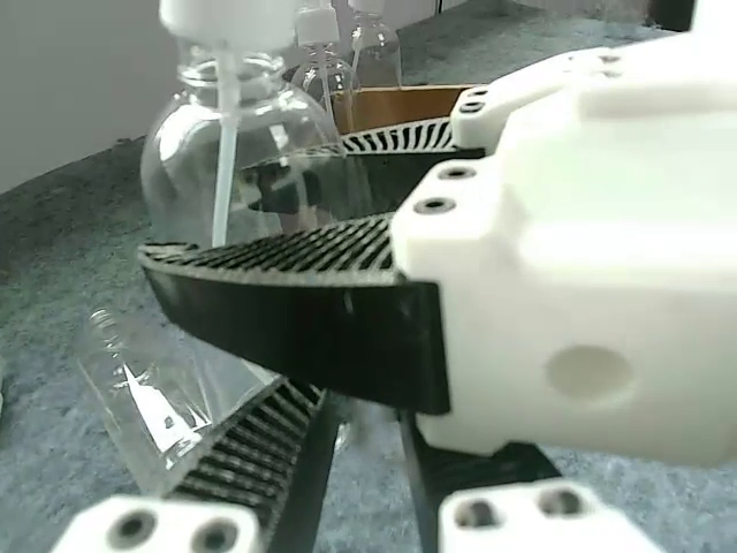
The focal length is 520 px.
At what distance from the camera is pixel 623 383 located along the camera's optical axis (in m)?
0.06

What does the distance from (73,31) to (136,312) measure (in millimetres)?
243

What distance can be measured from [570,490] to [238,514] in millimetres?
50

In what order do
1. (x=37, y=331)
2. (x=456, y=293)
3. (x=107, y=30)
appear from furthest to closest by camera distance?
(x=107, y=30), (x=37, y=331), (x=456, y=293)

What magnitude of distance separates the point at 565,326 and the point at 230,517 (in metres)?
0.06

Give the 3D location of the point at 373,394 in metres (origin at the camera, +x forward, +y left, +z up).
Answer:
(0.076, -0.001, -0.017)

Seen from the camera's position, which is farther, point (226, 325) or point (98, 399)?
point (98, 399)

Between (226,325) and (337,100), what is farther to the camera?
(337,100)

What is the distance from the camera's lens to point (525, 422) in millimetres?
71

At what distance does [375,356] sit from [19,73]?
43.2 centimetres

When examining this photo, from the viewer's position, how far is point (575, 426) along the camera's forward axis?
2.70 inches

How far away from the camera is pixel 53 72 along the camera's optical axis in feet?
1.30

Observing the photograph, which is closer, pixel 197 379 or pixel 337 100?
pixel 197 379

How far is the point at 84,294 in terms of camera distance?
0.31m

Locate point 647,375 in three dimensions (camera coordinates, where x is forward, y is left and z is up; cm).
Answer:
(6.0, -3.2, -1.1)

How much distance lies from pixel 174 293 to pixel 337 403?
4.6cm

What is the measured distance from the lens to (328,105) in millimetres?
301

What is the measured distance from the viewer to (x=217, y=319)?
86mm

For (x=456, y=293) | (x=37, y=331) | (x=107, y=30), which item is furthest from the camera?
(x=107, y=30)

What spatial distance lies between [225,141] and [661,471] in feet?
0.68

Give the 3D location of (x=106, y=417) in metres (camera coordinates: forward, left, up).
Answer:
(0.246, 0.123, -0.066)

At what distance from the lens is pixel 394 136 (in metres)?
0.12

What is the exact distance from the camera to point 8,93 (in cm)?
38.2
